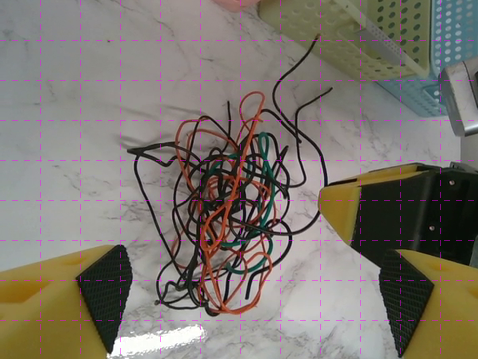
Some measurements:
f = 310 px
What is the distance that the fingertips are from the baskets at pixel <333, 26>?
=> 0.255 m.
